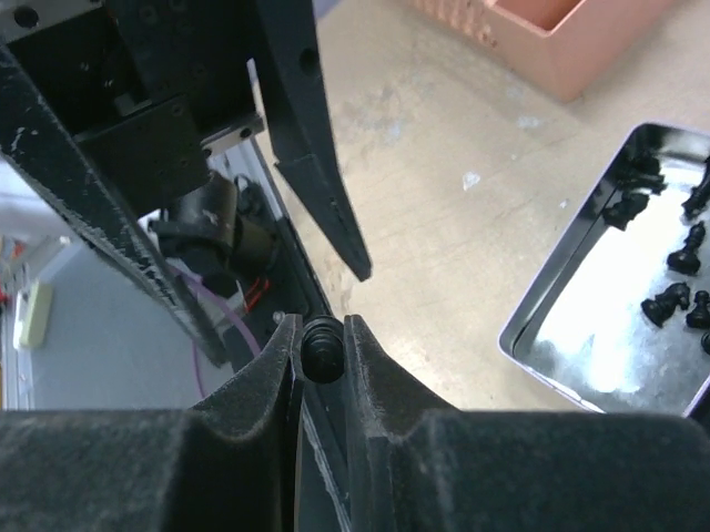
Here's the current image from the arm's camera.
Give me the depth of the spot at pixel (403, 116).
roughly 51.1 centimetres
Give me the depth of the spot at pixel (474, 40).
roughly 47.5 centimetres
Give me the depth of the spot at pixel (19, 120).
roughly 12.8 centimetres
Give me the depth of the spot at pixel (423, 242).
roughly 45.5 centimetres
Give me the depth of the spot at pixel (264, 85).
roughly 17.5 centimetres
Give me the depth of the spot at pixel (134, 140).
roughly 17.3 centimetres
